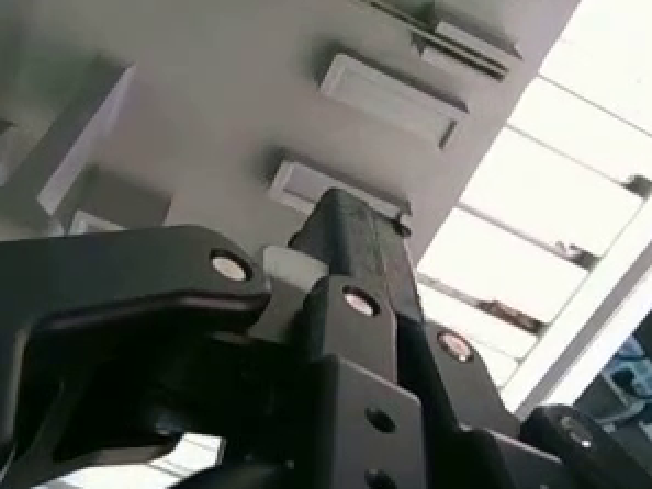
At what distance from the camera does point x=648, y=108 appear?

Point x=648, y=108 sits about 35.8 centimeters away.

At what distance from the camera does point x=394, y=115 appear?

Point x=394, y=115 sits about 33.9 centimeters away.

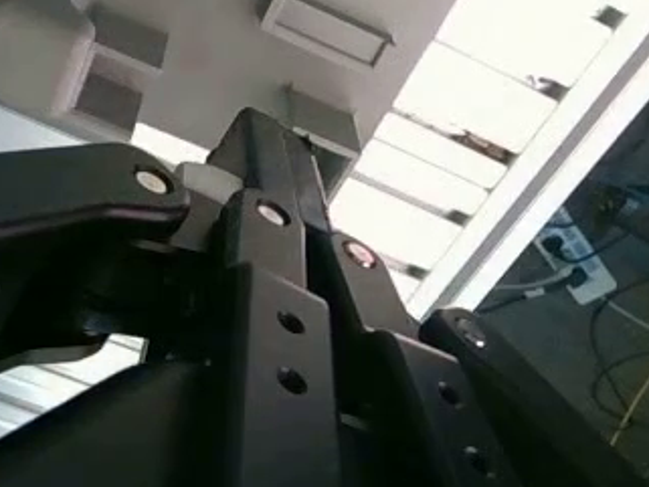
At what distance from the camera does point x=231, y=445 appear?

Point x=231, y=445 sits about 7.5 centimeters away.

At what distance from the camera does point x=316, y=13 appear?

Point x=316, y=13 sits about 34.1 centimeters away.

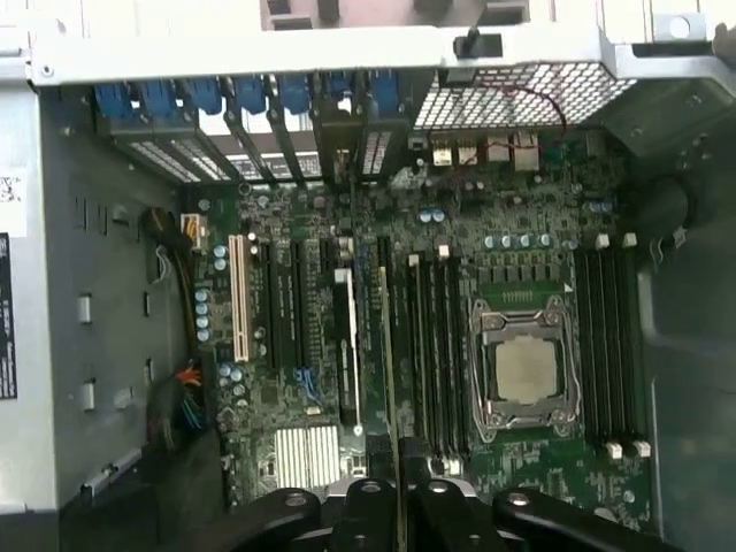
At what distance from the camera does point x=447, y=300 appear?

Point x=447, y=300 sits about 32.7 centimeters away.

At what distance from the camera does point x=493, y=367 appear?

Point x=493, y=367 sits about 32.4 centimeters away.

